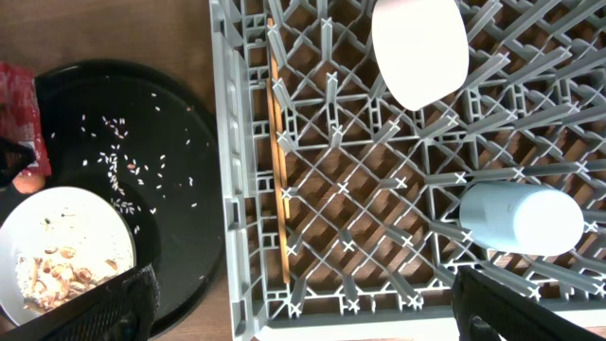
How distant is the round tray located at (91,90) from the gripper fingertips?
Approximately 44.2 cm

